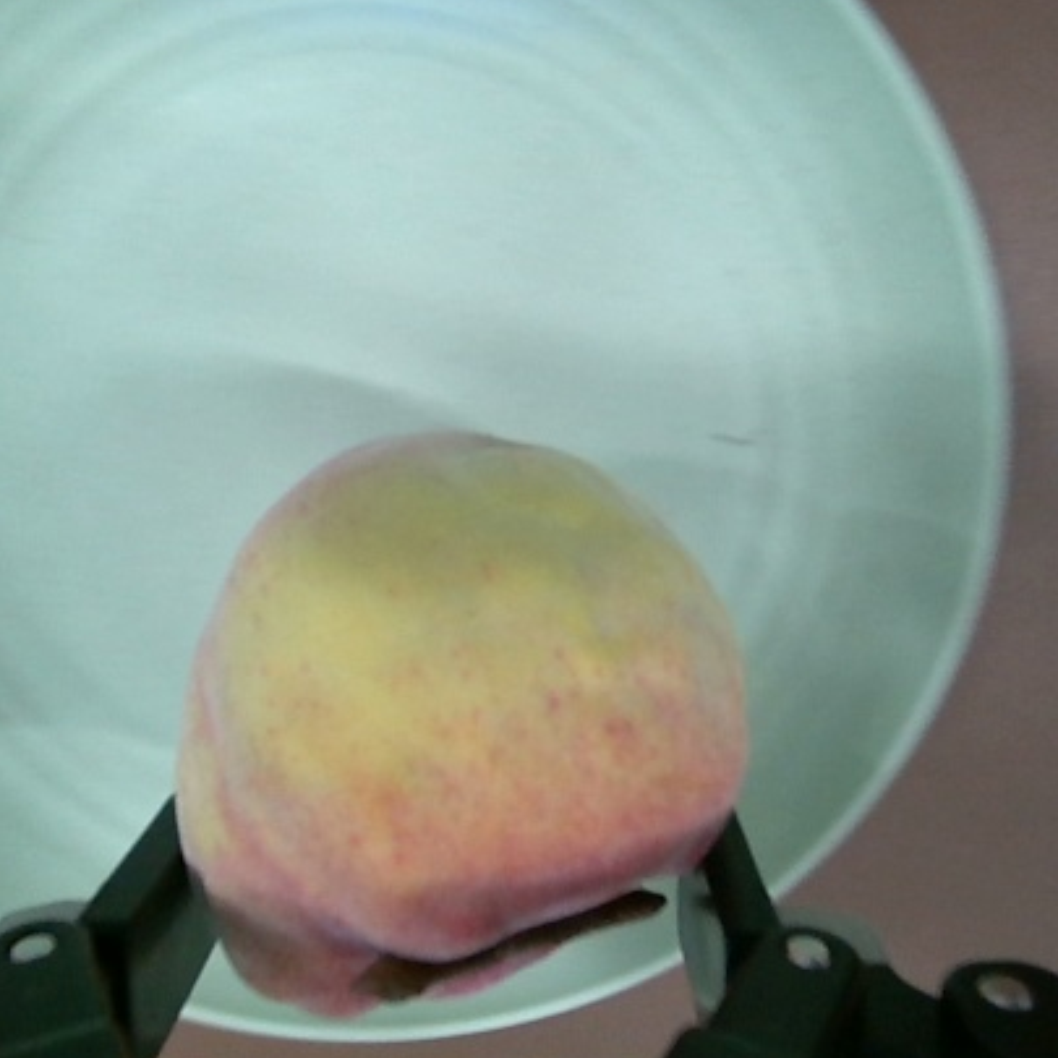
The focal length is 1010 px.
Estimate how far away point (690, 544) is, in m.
0.203
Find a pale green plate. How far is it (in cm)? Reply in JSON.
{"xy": [137, 178], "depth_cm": 18.5}
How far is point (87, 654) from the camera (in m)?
0.205
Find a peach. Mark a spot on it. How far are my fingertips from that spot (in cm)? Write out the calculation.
Where the fingertips would meet: at (457, 839), depth ≈ 16.4 cm
Peach: at (468, 727), depth ≈ 10.7 cm
Ahead = object depth − fingertip depth = 10.7 − 16.4 = -5.7 cm
Right of the fingertips ≈ 0.5 cm
Down from the fingertips ≈ -3.3 cm
Total distance = √(ahead² + right² + down²) = √((-5.7)² + 0.5² + (-3.3)²) = 6.6 cm
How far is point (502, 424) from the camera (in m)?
0.197
